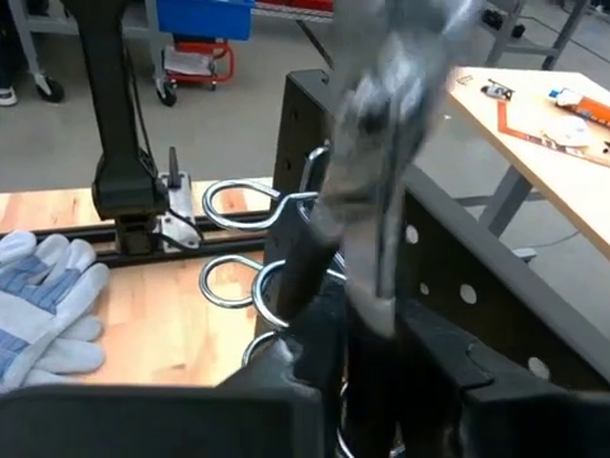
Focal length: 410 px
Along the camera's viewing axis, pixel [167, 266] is 0.57 meters out.
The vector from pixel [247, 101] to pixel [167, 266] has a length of 1.78 meters.
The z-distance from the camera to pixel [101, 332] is 0.49 meters.
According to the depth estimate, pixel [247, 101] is 2.19 meters from the camera.
